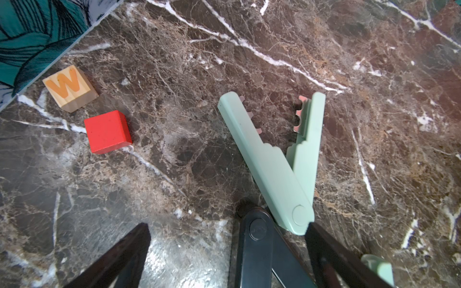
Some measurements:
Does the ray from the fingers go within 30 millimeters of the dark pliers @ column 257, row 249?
No.
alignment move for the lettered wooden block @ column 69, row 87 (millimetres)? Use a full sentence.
In the plane perpendicular to the gripper's axis, the tool must move to align with the lettered wooden block @ column 69, row 87 by 144 millimeters left and 61 millimeters up.
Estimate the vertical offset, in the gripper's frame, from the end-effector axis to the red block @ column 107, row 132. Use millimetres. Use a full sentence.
For the arm to point straight at the red block @ column 107, row 132, its up/down shift in the gripper's own frame is 28 millimeters up.
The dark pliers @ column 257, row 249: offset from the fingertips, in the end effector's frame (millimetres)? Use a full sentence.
Using the gripper's own axes, the move from the fingertips to the dark pliers @ column 257, row 249 is 25 millimeters right, 49 millimeters down and 19 millimeters forward.
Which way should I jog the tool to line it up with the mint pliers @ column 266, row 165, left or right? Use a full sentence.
To grasp the mint pliers @ column 266, row 165, the jaws have to slide right.
